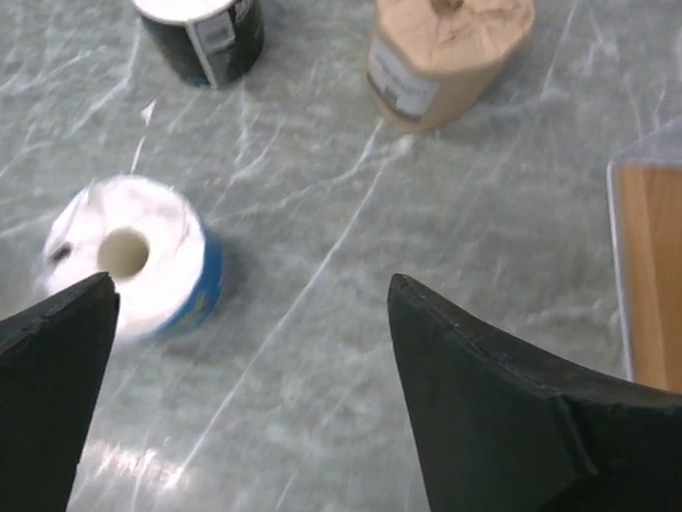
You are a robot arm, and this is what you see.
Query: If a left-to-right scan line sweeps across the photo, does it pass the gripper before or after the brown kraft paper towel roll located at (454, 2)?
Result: before
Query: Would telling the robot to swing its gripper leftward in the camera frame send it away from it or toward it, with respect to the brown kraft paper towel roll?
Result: away from it
